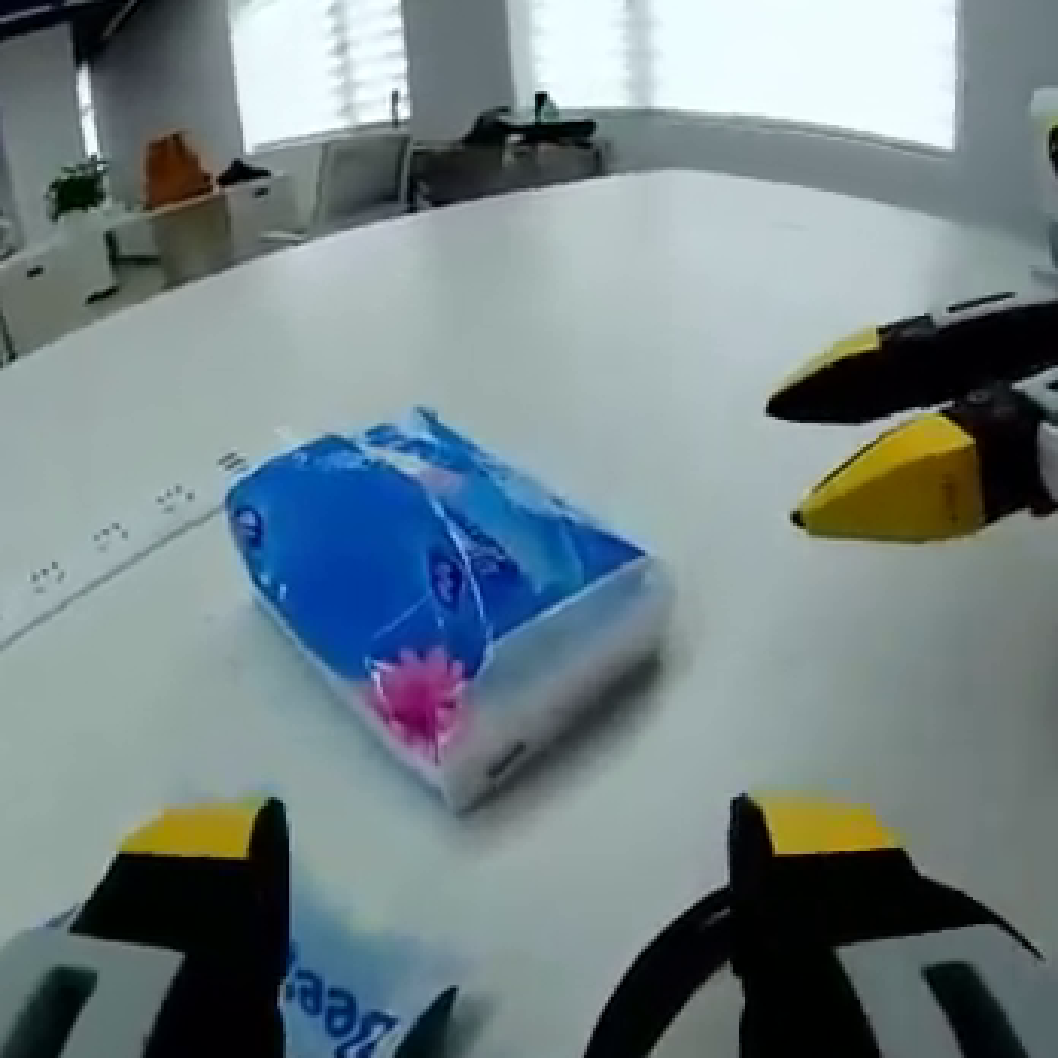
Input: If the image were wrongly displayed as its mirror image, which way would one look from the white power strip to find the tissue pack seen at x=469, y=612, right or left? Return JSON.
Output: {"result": "left"}
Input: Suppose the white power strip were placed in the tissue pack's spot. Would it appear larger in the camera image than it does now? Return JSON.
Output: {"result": "yes"}
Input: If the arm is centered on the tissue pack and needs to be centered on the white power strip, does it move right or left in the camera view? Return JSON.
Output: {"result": "left"}
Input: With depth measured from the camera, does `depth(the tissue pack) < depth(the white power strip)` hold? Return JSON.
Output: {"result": "yes"}
